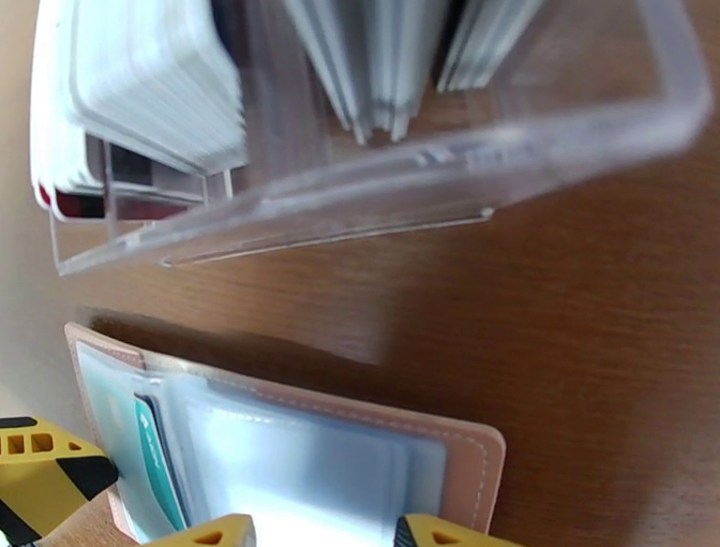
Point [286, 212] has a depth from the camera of 10.2 cm.
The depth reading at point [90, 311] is 14.9 cm.
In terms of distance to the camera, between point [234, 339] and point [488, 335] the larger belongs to point [234, 339].
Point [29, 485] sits 12.1 cm from the camera.
